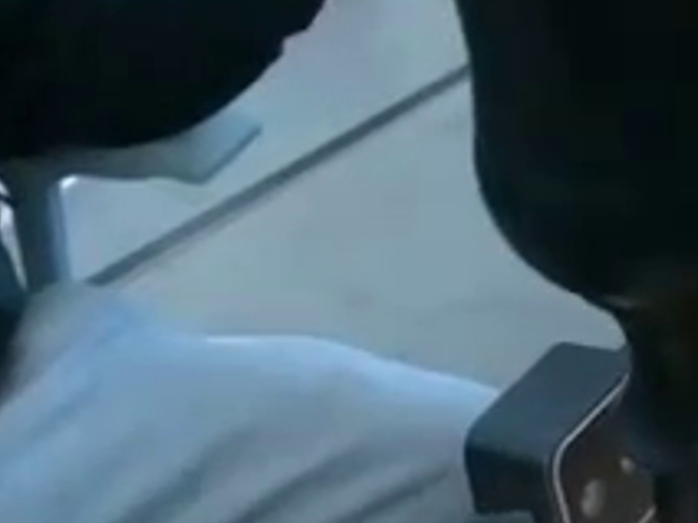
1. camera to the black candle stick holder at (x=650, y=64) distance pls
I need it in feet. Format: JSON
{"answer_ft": 0.2}
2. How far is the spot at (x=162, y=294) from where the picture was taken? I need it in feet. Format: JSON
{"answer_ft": 7.4}
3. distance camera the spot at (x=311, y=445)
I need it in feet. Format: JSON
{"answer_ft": 2.4}
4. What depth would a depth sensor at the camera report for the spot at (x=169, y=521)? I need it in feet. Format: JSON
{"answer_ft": 2.3}
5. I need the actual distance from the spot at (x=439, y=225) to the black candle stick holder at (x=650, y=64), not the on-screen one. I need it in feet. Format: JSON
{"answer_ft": 7.1}
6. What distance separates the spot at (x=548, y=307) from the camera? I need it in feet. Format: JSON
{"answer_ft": 6.1}
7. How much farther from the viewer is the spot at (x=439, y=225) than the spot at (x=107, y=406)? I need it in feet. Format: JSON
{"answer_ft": 5.0}
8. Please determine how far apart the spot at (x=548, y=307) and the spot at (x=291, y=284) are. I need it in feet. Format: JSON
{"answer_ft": 1.8}
